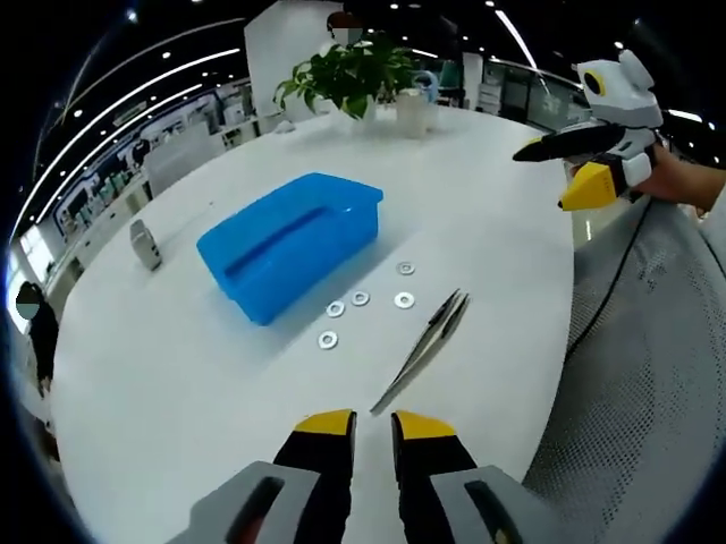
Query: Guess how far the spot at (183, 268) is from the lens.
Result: 257 mm
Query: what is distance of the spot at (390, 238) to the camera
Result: 257 mm
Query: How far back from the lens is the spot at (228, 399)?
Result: 150 mm
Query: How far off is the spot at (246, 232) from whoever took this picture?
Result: 235 mm
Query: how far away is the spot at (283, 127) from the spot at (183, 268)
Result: 826 mm
